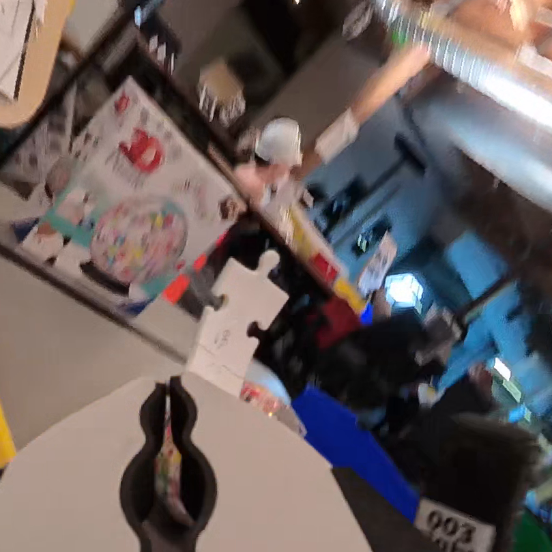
the spot at (106, 124) depth (from camera) = 57.7 centimeters
the spot at (447, 488) distance from the spot at (49, 500) = 24.5 centimeters
the spot at (447, 488)/the spot at (490, 32) closer to camera = The spot at (447, 488)
camera depth of the spot at (18, 305) = 47.9 centimeters
more distant: the spot at (49, 500) or the spot at (310, 305) = The spot at (310, 305)
measured depth of the spot at (414, 533) = 8.0 centimeters
range the spot at (106, 124) to the spot at (310, 305) = 337.3 centimeters
